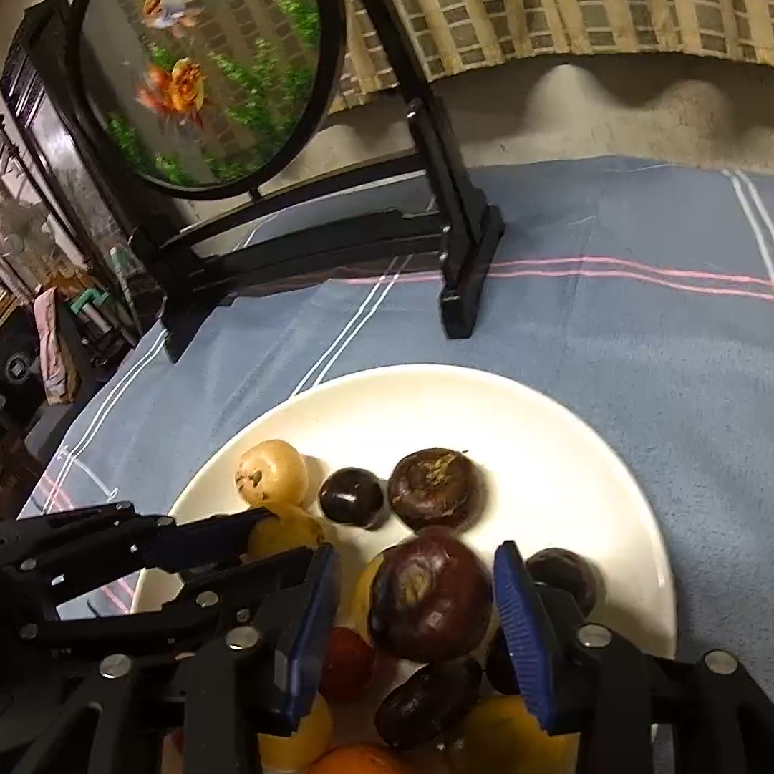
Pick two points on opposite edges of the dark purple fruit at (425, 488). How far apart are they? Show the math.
Actual size ≈ 4.0 cm
Endpoints: (388, 490), (478, 486)
Apparent size = sqrt((478 - 388)^2 + (490 - 486)^2) = 90 px
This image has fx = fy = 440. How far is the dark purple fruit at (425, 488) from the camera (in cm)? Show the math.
Distance from the camera = focal length * actual size / apparent size = 440 * 4.0 / 90 = 19.6 cm
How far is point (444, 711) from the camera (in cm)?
12.1
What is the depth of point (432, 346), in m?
0.288
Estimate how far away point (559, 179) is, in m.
0.354
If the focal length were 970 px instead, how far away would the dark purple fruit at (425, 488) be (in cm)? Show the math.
Distance from the camera = focal length * actual size / apparent size = 970 * 4.0 / 90 = 43.1 cm
